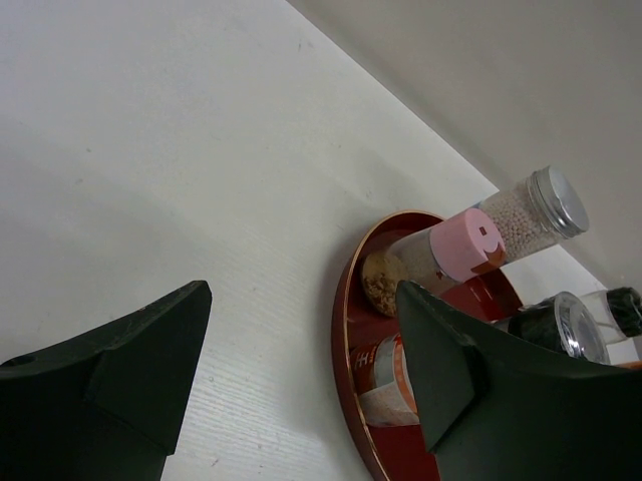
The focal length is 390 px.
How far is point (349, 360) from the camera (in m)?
0.273
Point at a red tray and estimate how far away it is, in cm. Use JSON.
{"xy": [393, 453], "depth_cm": 29.0}
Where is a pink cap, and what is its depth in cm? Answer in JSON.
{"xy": [466, 243], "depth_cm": 27.1}
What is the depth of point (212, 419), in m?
0.229
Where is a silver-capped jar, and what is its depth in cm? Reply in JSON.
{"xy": [538, 214], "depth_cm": 29.2}
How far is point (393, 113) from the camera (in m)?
0.517
